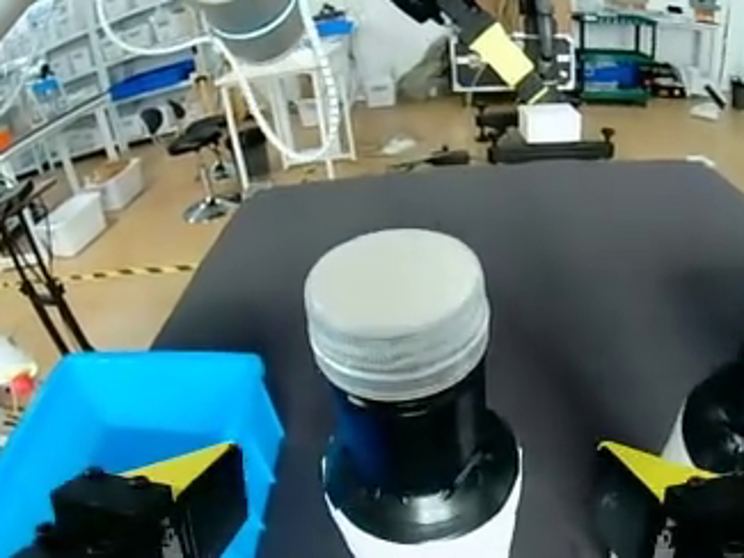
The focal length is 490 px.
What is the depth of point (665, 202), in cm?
54.6
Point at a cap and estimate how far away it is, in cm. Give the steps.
Position in the image: (399, 296)
Edge pixels: (310, 327), (487, 302)
Size in the image = sqrt((487 - 310)**2 + (327 - 302)**2) = 179 px
Actual size ~ 3.6 cm
Depth = focal length * actual size / size in the image = 490 * 3.6 / 179 = 9.9 cm
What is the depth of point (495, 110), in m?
2.883
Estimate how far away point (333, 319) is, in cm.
9.3
